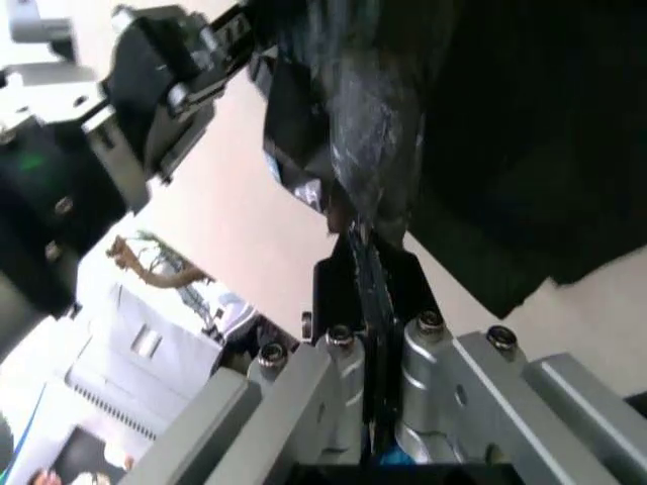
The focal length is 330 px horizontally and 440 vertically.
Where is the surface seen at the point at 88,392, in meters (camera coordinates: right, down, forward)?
(-0.681, 0.323, 0.951)

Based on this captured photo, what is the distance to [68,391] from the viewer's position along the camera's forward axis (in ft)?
3.120

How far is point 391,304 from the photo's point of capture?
9.9cm

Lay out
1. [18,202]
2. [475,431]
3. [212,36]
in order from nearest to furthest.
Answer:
[475,431] < [18,202] < [212,36]

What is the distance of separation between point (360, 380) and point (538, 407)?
40 millimetres

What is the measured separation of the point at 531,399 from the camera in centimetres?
6.3

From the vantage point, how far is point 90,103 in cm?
15.9

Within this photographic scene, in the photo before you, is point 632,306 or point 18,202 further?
point 632,306

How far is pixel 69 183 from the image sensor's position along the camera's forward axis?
0.154 meters

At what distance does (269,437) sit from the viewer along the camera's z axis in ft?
0.197

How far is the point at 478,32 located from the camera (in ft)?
0.768

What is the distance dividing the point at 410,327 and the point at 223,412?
0.052 metres

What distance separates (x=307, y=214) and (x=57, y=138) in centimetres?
35.3

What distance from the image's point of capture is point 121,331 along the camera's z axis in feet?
3.463

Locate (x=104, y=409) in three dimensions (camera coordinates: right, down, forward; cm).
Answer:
(-63.5, 36.2, 95.3)

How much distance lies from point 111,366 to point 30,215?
1044 mm

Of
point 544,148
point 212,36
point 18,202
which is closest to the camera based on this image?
point 18,202

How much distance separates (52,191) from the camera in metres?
0.149

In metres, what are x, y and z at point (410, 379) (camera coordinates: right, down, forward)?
(0.025, 0.027, 0.089)

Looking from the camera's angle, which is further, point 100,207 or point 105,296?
point 105,296

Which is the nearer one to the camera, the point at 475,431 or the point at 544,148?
the point at 475,431

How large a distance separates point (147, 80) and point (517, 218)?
0.305 m

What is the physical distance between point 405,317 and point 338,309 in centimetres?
2.1
